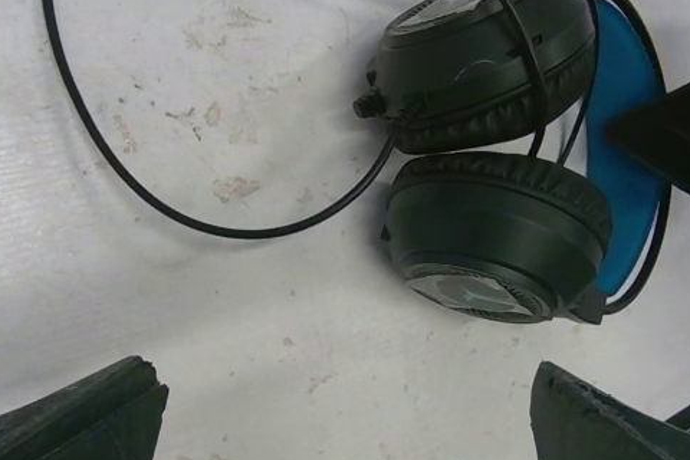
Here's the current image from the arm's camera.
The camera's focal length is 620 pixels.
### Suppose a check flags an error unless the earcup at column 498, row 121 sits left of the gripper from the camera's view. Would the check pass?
no

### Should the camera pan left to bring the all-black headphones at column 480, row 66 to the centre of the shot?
no

